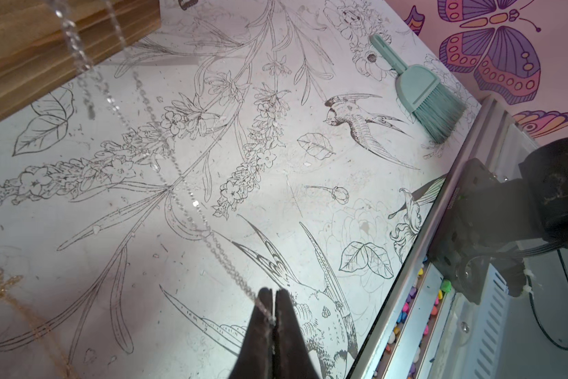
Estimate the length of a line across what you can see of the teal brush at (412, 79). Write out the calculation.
Real size ≈ 19.4 cm
Edges: (375, 34), (453, 128)
Size in the image = √((453 - 375)² + (128 - 34)²) = 122 px
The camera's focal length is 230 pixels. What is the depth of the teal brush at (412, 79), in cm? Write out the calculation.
Depth = focal length × real size / size in the image = 230 × 19.4 / 122 = 36.6 cm
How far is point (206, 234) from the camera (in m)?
0.198
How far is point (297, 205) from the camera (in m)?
0.237
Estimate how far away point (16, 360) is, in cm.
13.7
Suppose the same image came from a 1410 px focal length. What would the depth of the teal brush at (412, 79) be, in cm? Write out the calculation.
Depth = focal length × real size / size in the image = 1410 × 19.4 / 122 = 224.2 cm
